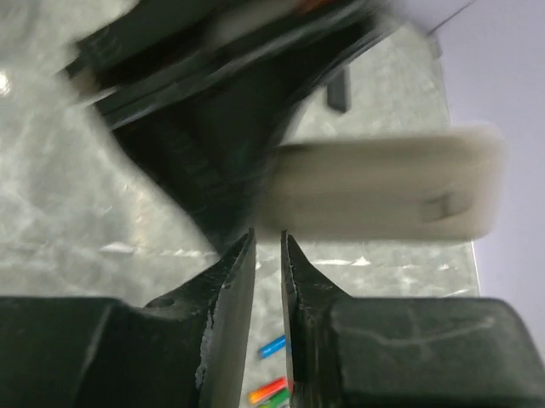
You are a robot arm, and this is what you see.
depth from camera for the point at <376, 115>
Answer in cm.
54.8 cm.
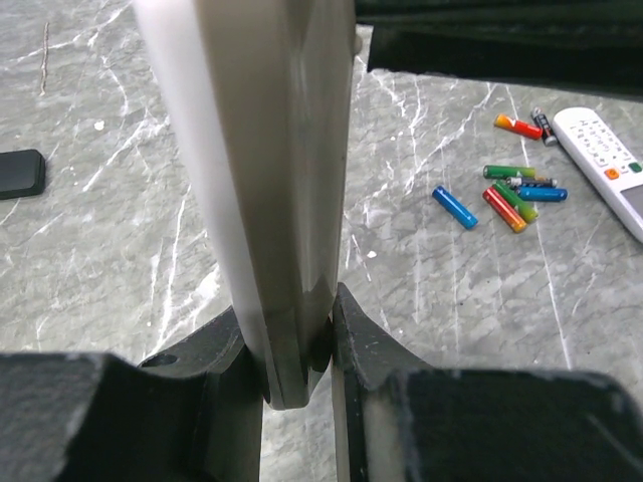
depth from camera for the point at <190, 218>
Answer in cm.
30.2 cm.
